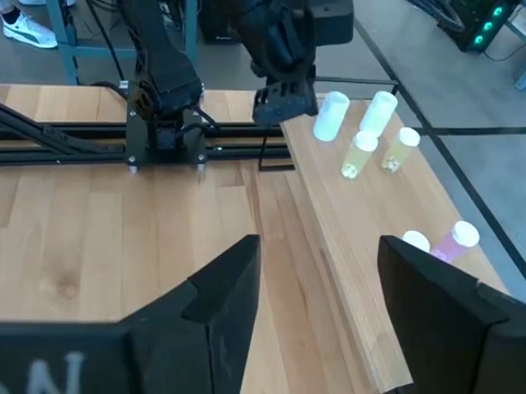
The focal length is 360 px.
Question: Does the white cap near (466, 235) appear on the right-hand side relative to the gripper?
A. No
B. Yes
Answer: B.

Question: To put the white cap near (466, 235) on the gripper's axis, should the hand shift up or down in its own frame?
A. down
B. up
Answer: A.

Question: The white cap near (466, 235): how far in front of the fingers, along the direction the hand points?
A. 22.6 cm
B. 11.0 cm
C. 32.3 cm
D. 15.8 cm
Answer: A.

